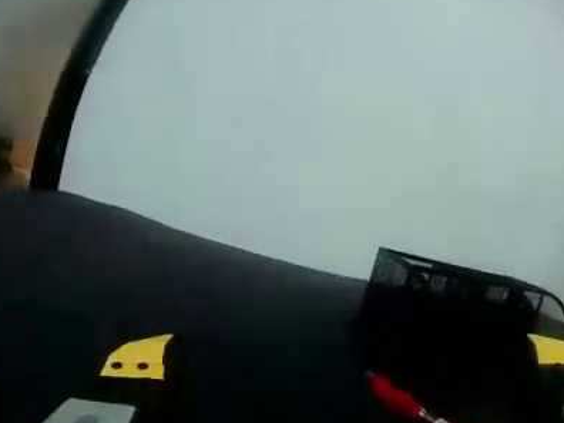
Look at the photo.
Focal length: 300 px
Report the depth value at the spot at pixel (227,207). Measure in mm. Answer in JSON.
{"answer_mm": 584}
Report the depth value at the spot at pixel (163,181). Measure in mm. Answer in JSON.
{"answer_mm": 572}
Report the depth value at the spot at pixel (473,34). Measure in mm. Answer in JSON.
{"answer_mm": 581}
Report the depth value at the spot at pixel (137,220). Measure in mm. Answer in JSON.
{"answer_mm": 551}
